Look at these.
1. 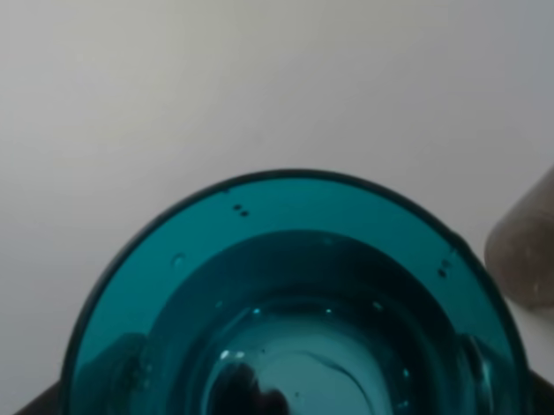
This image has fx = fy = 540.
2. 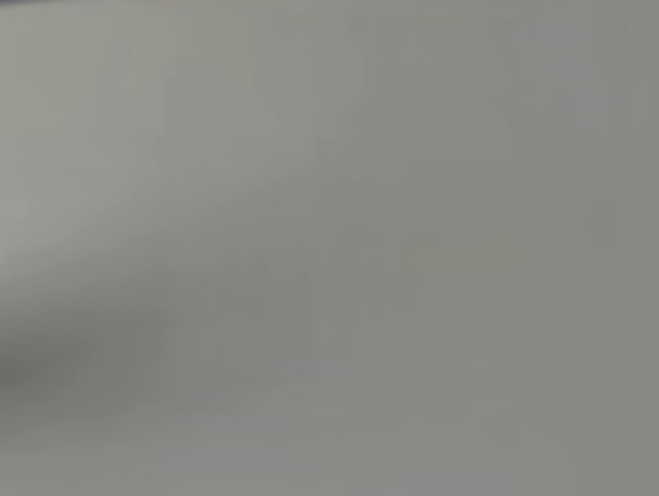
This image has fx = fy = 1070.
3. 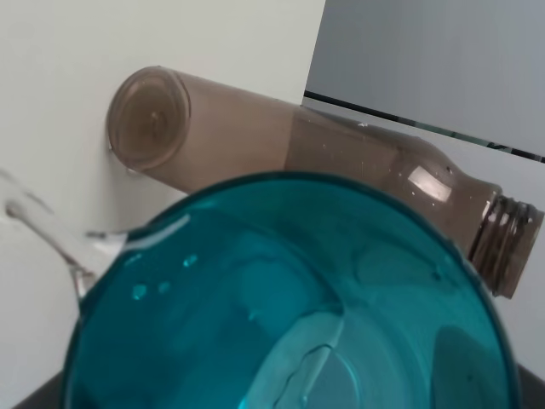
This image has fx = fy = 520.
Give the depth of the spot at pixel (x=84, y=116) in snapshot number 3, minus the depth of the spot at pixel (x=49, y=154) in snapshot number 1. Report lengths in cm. -9.3
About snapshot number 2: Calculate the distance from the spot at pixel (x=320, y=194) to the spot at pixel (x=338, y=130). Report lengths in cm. 3.8
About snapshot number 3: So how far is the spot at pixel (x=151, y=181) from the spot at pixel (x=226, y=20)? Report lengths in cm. 11.3
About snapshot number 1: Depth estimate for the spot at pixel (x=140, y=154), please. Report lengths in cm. 35.5
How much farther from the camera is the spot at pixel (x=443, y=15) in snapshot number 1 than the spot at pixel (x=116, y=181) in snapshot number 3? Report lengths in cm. 5.7
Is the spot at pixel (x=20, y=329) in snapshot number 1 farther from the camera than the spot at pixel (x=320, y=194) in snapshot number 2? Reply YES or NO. NO
